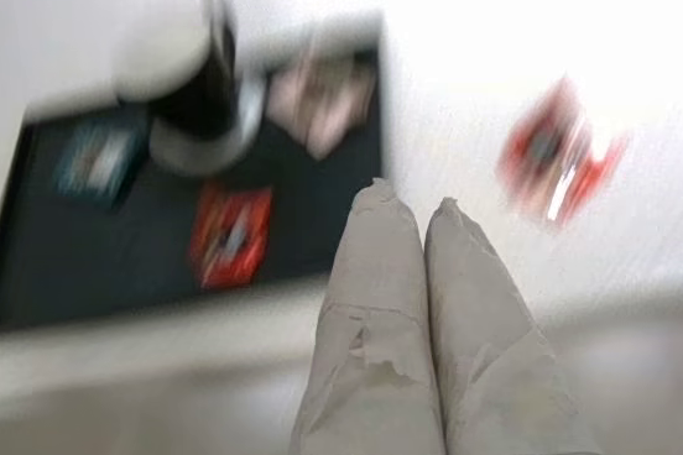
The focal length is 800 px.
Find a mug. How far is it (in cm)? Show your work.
Pixel: (176, 55)
Endpoints: (118, 64), (235, 64)
Span in pixels = 235 - 118 = 117 px
Real span ≈ 9.0 cm
Distance = focal length × real span / span in pixels = 800 × 9.0 / 117 = 61.5 cm
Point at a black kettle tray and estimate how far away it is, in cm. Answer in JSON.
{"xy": [87, 262], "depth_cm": 65.4}
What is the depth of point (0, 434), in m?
0.63
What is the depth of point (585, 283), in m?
0.53
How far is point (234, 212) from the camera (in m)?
0.64
